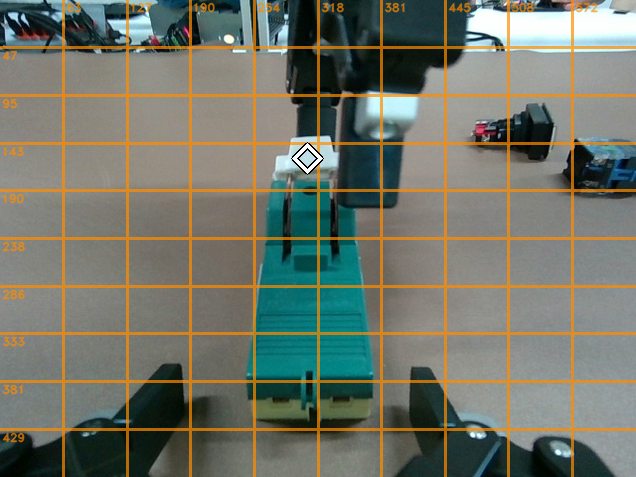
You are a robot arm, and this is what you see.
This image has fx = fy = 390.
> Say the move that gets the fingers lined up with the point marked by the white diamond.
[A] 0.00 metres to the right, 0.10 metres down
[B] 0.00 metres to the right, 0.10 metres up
[B]
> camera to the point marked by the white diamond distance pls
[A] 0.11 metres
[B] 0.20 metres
[B]
